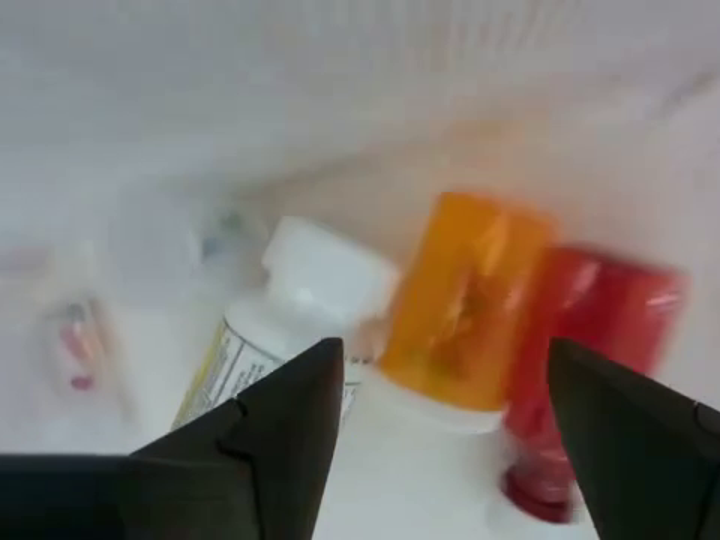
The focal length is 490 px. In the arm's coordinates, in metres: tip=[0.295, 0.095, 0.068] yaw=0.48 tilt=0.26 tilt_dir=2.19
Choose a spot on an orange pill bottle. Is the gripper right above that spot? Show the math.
Orange pill bottle: pixel (464, 300)
Where the gripper would land: (422, 318)
Gap right in the image ≈ 0.014 m
Gap up in the image ≈ 0.006 m
Image right, in the arm's axes = (cos(yaw), sin(yaw)) = (cos(0.48), sin(0.48)) = (0.887, 0.462)
Image up, in the arm's axes = (-sin(yaw), cos(yaw)) = (-0.462, 0.887)
Move = gap right × image right + gap up × image up = 0.014 × (0.887, 0.462) + 0.006 × (-0.462, 0.887) = (0.010, 0.012) m
Goal = tip + move = (0.295, 0.095) + (0.010, 0.012) = (0.305, 0.107) m
Length of the move = √(0.010² + 0.012²) = 0.016 m
Lined up (within 0.02 m)? 0.016 < 0.02, so yes
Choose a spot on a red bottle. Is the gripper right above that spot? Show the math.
Red bottle: pixel (594, 305)
Where the gripper would land: (422, 318)
Gap right in the image ≈ 0.055 m
Gap up in the image ≈ 0.005 m
Image right, in the arm's axes = (cos(yaw), sin(yaw)) = (cos(0.48), sin(0.48)) = (0.887, 0.462)
Image up, in the arm's axes = (-sin(yaw), cos(yaw)) = (-0.462, 0.887)
Move = gap right × image right + gap up × image up = 0.055 × (0.887, 0.462) + 0.005 × (-0.462, 0.887) = (0.046, 0.030) m
Goal = tip + move = (0.295, 0.095) + (0.046, 0.030) = (0.341, 0.125) m
Length of the move = √(0.046² + 0.030²) = 0.055 m
Lined up (within 0.02 m)? 0.055 ≥ 0.02, so no
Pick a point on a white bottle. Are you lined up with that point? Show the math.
White bottle: pixel (288, 311)
Where the gripper would land: (422, 318)
Gap right in the image ≈ -0.042 m
Gap up in the image ≈ 0.004 m
Image right, in the arm's axes = (cos(yaw), sin(yaw)) = (cos(0.48), sin(0.48)) = (0.887, 0.462)
Image up, in the arm's axes = (-sin(yaw), cos(yaw)) = (-0.462, 0.887)
Move = gap right × image right + gap up × image up = -0.042 × (0.887, 0.462) + 0.004 × (-0.462, 0.887) = (-0.039, -0.016) m
Goal = tip + move = (0.295, 0.095) + (-0.039, -0.016) = (0.256, 0.079) m
Length of the move = √((-0.039)² + (-0.016)²) = 0.042 m
Lined up (within 0.02 m)? 0.042 ≥ 0.02, so no
